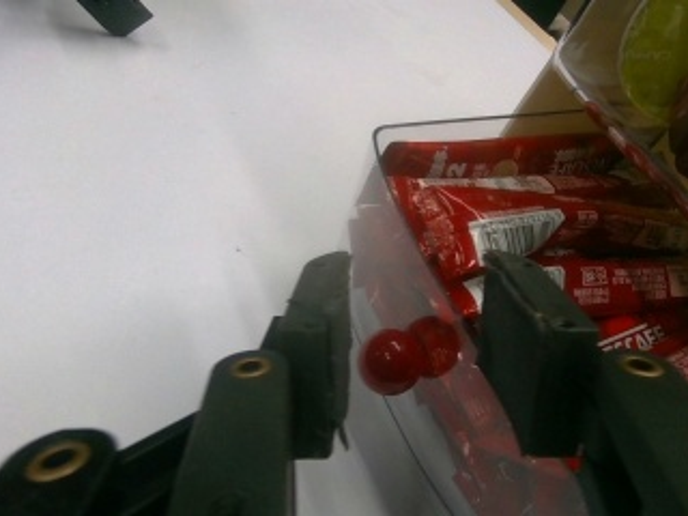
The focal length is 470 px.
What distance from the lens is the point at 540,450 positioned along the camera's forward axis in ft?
0.24

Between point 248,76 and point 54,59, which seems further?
point 248,76

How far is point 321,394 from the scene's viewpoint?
7.5 cm

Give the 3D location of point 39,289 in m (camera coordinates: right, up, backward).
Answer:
(-0.102, -0.010, -0.163)

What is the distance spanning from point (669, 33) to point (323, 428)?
13.1 centimetres

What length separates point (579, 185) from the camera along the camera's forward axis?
0.527 feet

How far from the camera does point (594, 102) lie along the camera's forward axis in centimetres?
12.7

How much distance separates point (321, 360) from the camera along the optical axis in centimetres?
7.4

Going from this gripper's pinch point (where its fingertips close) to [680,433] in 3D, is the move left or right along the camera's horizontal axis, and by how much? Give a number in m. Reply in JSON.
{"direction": "right", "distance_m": 0.023}

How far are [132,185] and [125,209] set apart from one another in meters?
0.01

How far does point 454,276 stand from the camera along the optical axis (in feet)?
0.37

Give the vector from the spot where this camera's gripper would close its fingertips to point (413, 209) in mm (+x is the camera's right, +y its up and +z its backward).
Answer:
(3, 20, -14)

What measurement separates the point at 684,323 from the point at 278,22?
0.979 ft

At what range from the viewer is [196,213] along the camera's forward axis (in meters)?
0.20

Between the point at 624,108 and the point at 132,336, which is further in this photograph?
the point at 132,336

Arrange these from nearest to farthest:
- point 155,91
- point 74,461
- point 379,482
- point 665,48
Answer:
point 74,461 < point 665,48 < point 379,482 < point 155,91

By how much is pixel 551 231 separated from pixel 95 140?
19.0 cm

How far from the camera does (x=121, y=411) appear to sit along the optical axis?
0.15 m

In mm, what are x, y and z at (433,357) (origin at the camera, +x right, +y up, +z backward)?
(21, -23, -107)

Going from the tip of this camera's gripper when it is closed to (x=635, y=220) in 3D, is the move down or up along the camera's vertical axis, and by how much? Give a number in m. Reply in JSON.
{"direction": "up", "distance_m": 0.019}

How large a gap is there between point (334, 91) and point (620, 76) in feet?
0.62

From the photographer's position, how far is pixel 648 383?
0.06m

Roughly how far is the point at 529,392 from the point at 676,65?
4.16 inches

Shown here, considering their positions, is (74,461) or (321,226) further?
(321,226)

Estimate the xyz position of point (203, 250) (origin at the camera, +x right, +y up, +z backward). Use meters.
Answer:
(-0.056, 0.003, -0.190)

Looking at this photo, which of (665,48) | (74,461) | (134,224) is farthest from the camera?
(134,224)

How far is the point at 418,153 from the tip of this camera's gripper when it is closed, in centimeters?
4.6
